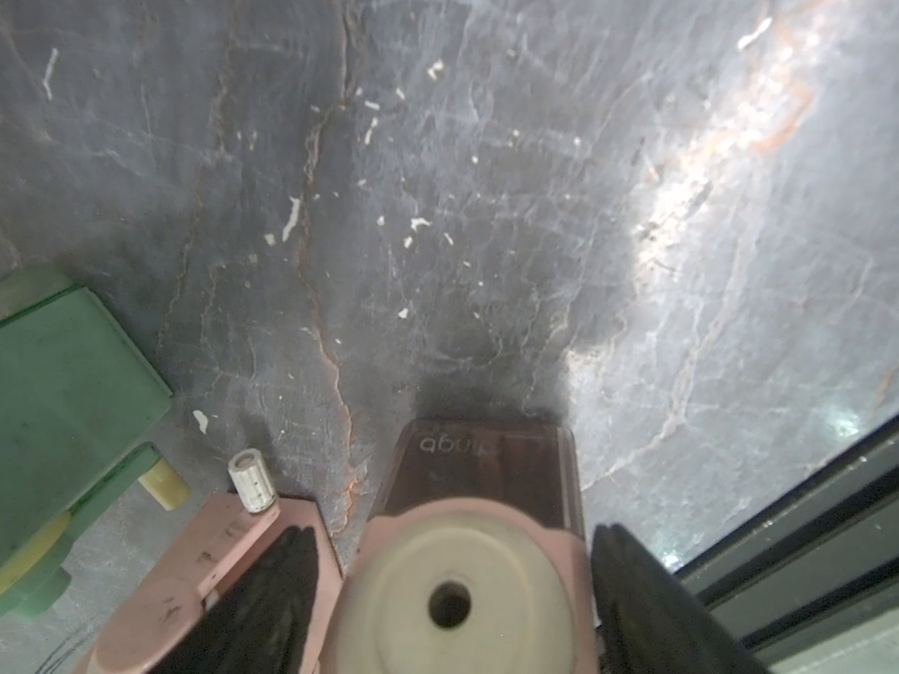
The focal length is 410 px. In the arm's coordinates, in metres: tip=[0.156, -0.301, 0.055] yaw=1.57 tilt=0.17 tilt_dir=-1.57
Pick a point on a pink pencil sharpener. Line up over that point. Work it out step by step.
Pink pencil sharpener: at (459, 601)
Going straight down, the gripper lands at: (451, 542)
Offset right in the picture ≈ 0.003 m
Offset up in the picture ≈ 0.000 m
Picture right, in the arm's axes = (cos(yaw), sin(yaw)) = (cos(1.57), sin(1.57)) = (0.001, 1.000)
Picture up, in the arm's axes = (-sin(yaw), cos(yaw)) = (-1.000, 0.001)
Move = offset right · picture right + offset up · picture up = 0.003 · (0.001, 1.000) + 0.000 · (-1.000, 0.001) = (0.000, 0.003) m
Target = tip + move = (0.156, -0.301) + (0.000, 0.003) = (0.156, -0.298) m
Distance to move = √(0.000² + 0.003²) = 0.003 m
Lined up before the move (within 0.02 m)? 0.003 < 0.02, so yes
